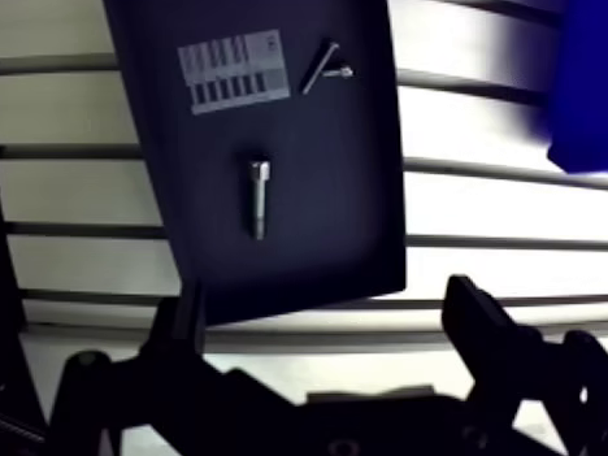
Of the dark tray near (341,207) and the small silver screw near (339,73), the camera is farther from the dark tray.
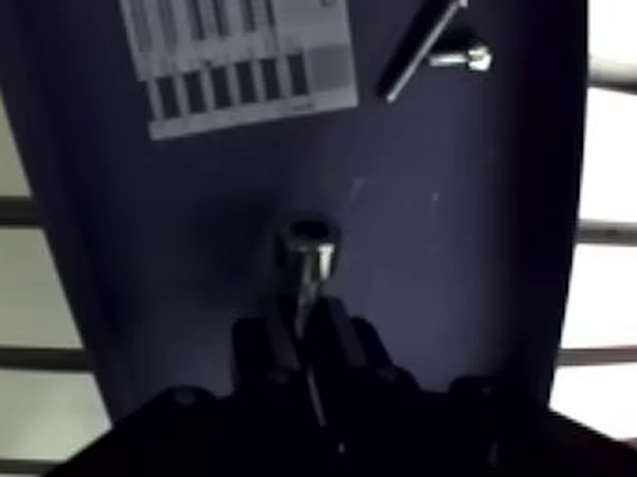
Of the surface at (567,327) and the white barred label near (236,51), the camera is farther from the surface at (567,327).
